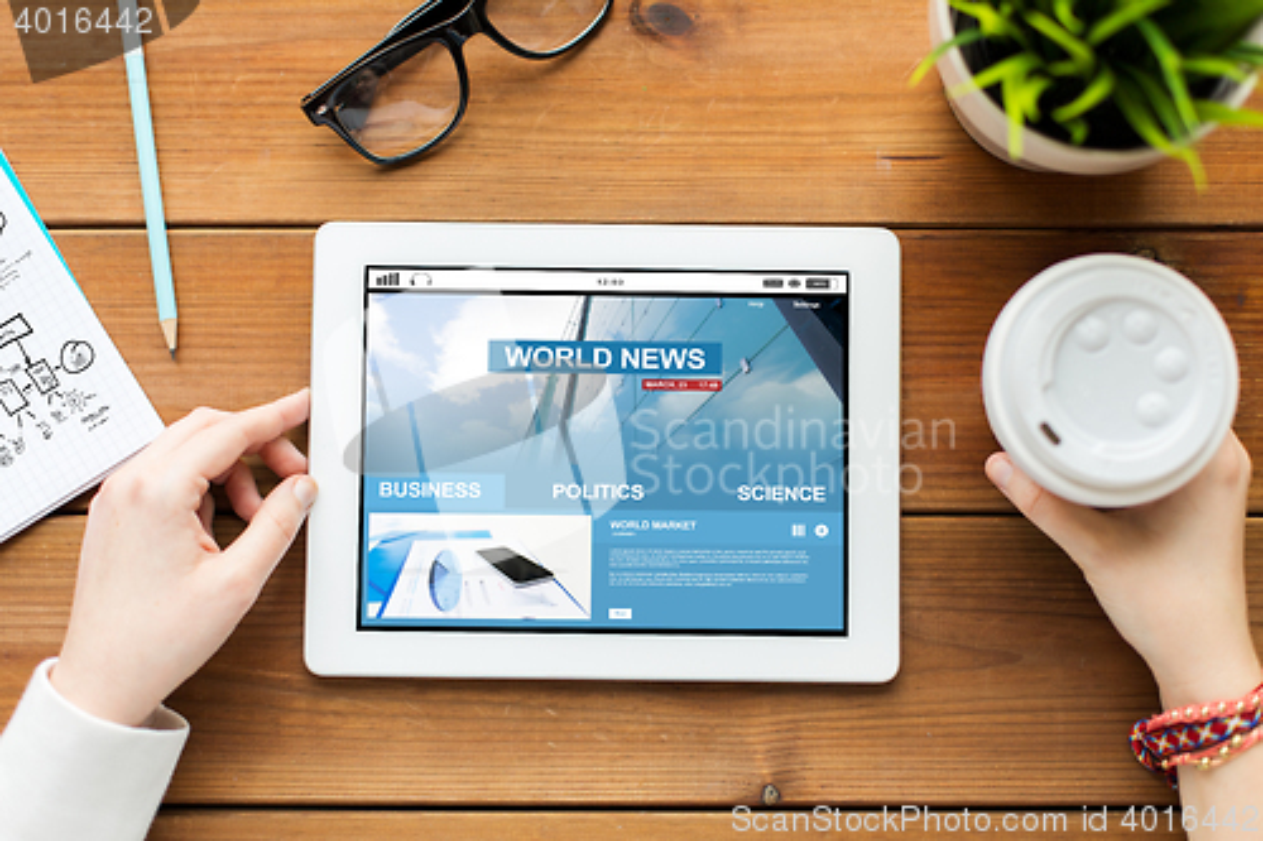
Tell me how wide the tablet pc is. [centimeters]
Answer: 23.8
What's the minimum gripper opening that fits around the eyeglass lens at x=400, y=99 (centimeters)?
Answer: 5.2
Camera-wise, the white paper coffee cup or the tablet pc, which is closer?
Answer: white paper coffee cup
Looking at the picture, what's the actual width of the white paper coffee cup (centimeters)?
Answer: 8.9
